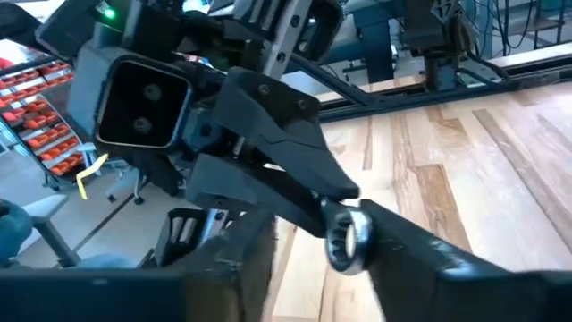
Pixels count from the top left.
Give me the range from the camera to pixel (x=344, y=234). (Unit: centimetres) 9.0 centimetres.
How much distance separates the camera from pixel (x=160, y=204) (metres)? 2.155 metres.
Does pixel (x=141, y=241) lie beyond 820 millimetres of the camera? Yep.
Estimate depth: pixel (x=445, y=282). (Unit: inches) 2.1 inches.
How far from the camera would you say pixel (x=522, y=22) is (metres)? 2.067 metres.
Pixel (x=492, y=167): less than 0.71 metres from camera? Yep.
